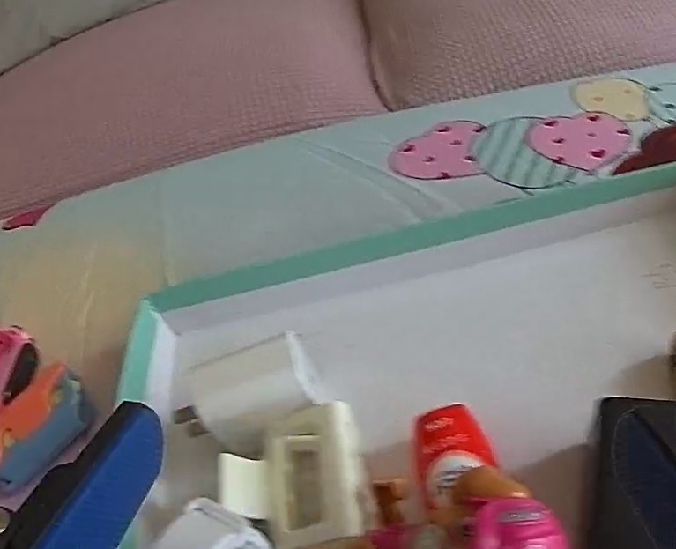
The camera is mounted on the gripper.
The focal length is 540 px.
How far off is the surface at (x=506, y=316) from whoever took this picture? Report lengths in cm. About 22.4 centimeters from the camera.
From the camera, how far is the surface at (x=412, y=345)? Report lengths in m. The depth is 0.227 meters.
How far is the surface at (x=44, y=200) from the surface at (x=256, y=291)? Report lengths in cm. The distance is about 29.9 centimeters.
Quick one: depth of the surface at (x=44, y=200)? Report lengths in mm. Roughly 432 millimeters.
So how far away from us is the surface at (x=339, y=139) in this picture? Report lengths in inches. Roughly 13.8 inches from the viewpoint.
